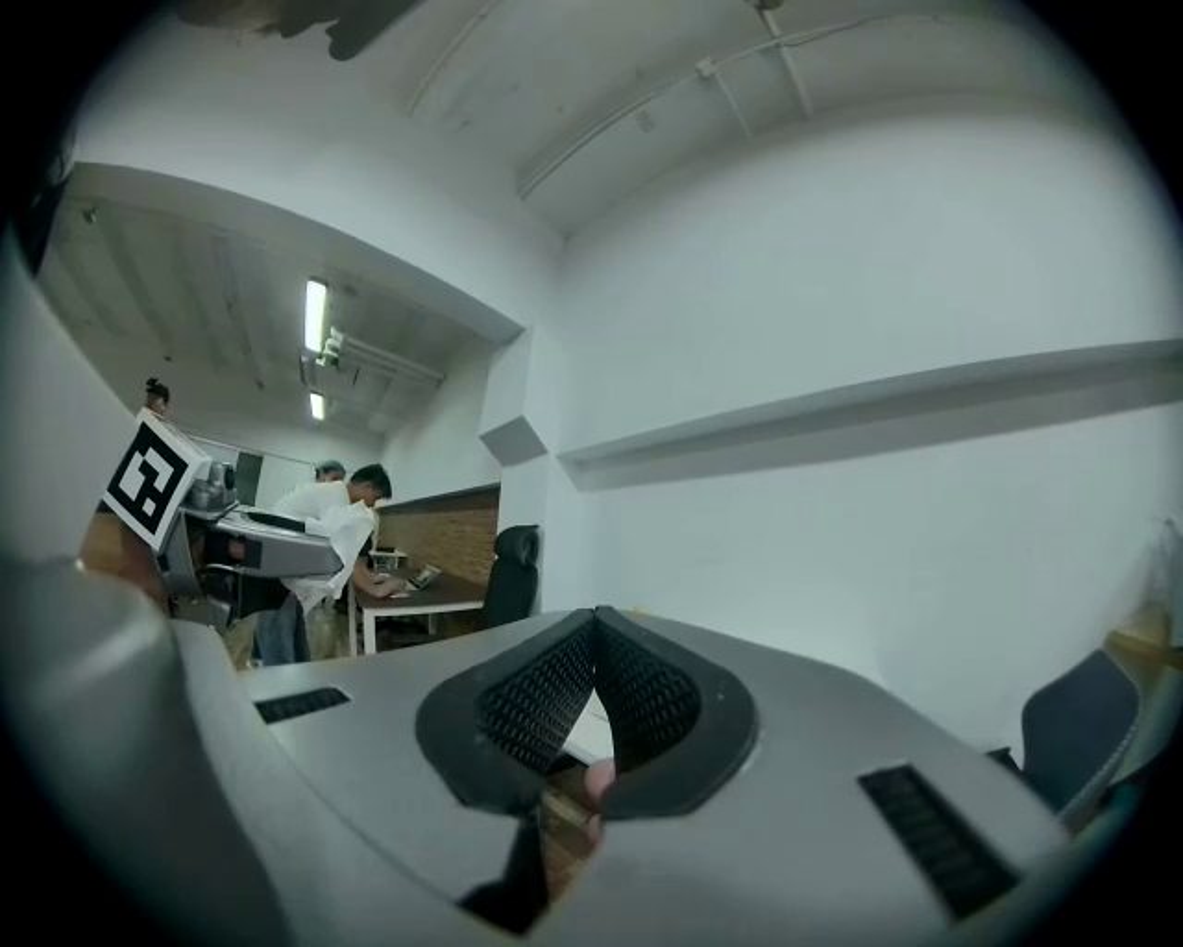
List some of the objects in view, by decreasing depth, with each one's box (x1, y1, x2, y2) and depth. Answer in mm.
1. white desk: [348, 573, 484, 657]; 1456 mm
2. black office chair: [481, 525, 540, 629]; 980 mm

